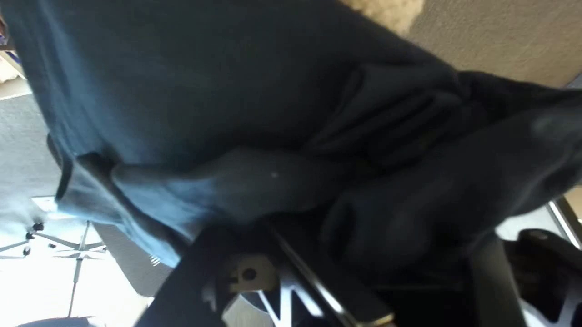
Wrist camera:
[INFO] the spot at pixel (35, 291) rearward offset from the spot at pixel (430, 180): 295cm
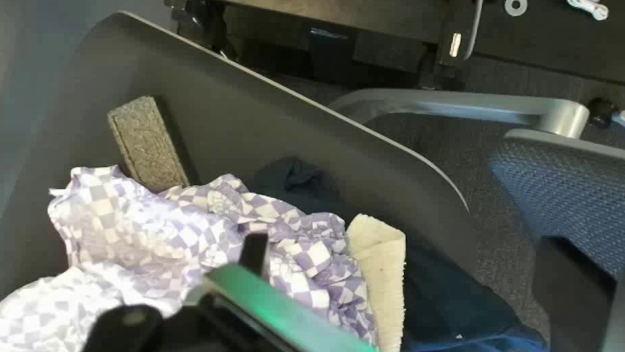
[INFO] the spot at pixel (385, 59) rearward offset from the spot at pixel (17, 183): 61cm
